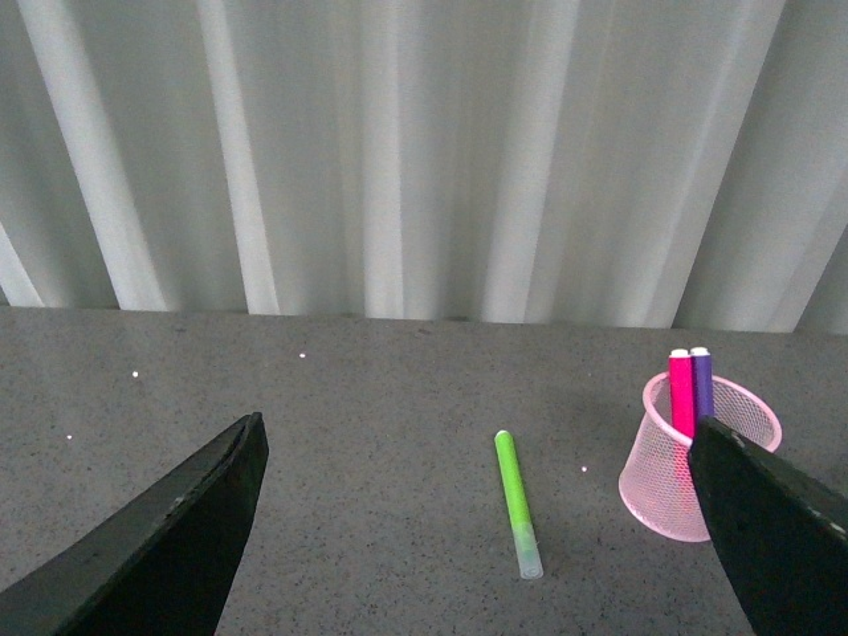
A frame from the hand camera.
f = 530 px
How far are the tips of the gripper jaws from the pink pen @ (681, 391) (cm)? 30.4 centimeters
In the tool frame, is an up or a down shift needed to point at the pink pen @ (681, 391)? down
